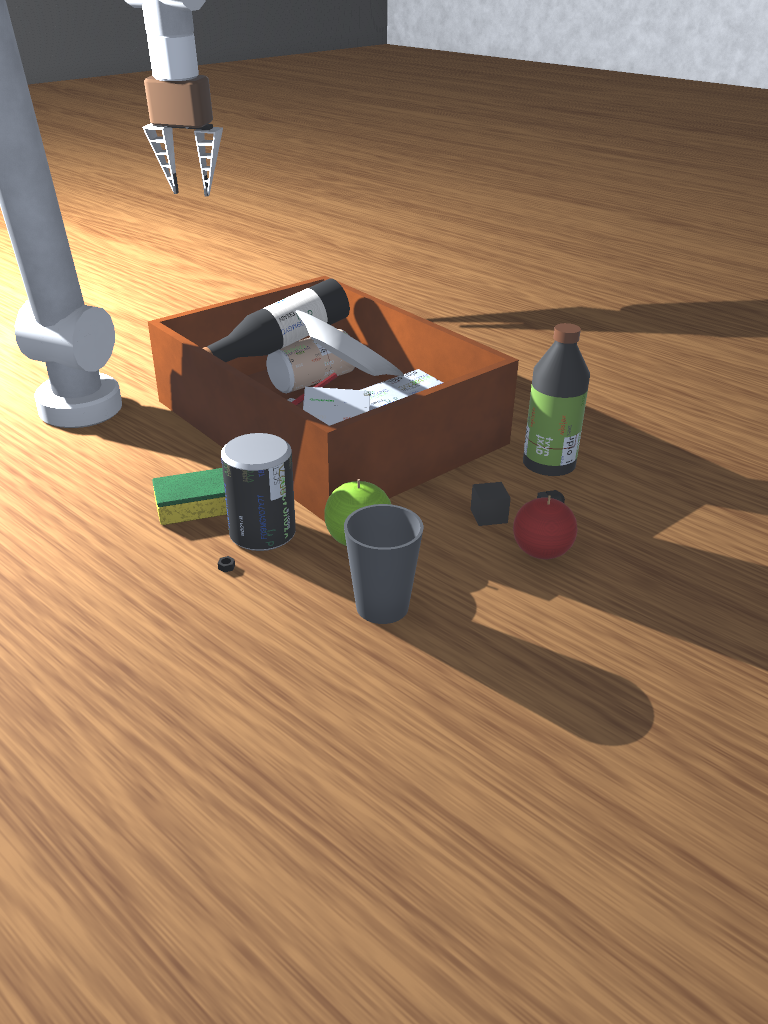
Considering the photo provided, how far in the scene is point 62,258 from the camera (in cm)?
108.0

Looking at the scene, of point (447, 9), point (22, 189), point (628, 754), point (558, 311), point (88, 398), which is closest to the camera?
point (628, 754)

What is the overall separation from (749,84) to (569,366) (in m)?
3.523

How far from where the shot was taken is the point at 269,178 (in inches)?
92.10

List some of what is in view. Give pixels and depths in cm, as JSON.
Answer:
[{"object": "sponge", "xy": [190, 496], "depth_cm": 98.9}, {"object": "bottle", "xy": [283, 322], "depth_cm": 120.1}]

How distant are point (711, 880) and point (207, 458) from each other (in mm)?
750

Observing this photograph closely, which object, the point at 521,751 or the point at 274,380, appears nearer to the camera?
the point at 521,751

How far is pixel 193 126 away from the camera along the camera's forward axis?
1262 millimetres

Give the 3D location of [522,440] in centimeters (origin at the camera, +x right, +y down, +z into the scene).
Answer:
(18.5, -9.5, 117.0)

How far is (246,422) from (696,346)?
793 millimetres

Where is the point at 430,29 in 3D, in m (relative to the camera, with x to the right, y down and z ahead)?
(0.251, -2.609, 4.740)

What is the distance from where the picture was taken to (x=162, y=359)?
1.190 meters

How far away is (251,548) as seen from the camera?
3.121 ft

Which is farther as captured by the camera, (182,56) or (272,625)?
(182,56)

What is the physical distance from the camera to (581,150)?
2.683m

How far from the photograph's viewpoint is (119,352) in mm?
1389

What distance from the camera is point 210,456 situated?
1124 mm

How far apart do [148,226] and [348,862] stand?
167.0cm
